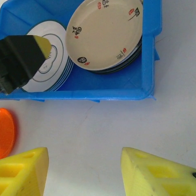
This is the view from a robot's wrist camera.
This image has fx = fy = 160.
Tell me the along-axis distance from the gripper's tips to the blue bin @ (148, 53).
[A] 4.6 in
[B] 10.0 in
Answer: [A]
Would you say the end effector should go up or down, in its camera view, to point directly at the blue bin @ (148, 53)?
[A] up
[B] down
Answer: [A]
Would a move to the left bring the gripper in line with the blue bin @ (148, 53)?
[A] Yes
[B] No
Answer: [B]
